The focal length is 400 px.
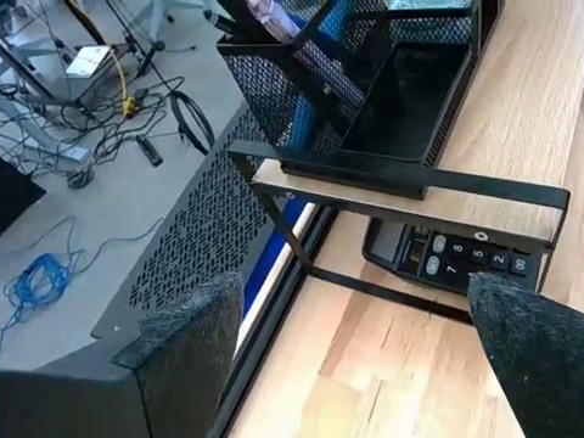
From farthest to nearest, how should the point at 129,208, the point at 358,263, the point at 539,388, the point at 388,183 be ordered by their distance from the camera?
the point at 129,208 > the point at 358,263 > the point at 388,183 > the point at 539,388

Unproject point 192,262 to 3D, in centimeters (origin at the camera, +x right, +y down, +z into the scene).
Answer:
(-16.5, 7.3, 67.8)

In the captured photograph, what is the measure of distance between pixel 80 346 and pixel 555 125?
1547mm

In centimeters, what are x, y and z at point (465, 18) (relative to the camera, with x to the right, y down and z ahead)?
(10.9, -12.6, 23.9)

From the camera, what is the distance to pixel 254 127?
33.14 inches

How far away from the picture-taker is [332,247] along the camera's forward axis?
40.9 cm

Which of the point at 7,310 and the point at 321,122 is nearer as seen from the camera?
the point at 321,122

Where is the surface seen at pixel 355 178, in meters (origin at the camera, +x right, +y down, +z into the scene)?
(0.038, -0.024, 0.230)

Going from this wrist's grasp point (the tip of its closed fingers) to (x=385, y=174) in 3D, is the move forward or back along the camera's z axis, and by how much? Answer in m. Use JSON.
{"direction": "forward", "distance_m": 0.102}

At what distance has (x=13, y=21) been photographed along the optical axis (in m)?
2.99

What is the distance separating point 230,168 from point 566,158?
2.110ft

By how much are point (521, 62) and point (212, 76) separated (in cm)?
215.3

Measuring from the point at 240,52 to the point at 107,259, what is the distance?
1.58 metres

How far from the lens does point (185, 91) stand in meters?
2.21

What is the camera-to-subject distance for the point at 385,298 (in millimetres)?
355

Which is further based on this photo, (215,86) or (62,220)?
(215,86)

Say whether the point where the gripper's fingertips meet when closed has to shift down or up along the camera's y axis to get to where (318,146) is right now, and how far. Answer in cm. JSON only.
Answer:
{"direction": "up", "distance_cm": 6.5}

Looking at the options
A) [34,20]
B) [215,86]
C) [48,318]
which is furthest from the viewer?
[34,20]

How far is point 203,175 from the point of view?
0.80m

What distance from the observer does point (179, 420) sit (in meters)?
0.07

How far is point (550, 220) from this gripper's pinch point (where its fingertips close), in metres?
0.14

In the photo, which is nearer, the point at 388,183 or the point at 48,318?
the point at 388,183

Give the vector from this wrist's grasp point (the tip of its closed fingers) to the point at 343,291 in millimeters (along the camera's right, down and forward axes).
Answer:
(31, 49, 268)

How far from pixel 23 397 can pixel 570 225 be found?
40.1 centimetres

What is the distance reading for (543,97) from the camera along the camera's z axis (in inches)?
9.48

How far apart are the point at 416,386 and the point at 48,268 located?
1.77m

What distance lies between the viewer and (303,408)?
0.33m
